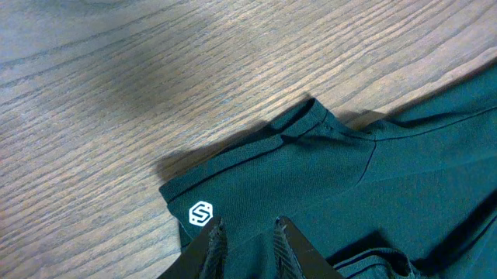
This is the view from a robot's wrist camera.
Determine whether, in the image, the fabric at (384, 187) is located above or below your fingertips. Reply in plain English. The fabric at (384, 187) appears above the fingertips in the image.
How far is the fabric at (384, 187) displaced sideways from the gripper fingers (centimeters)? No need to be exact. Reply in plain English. From here, 13 cm to the right.
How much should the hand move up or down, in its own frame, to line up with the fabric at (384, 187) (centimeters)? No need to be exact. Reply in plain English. Move the gripper 7 cm down.
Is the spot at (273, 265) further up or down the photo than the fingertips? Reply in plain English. The spot at (273, 265) is further down in the photo.
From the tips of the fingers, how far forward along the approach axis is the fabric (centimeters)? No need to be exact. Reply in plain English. Approx. 12 cm.
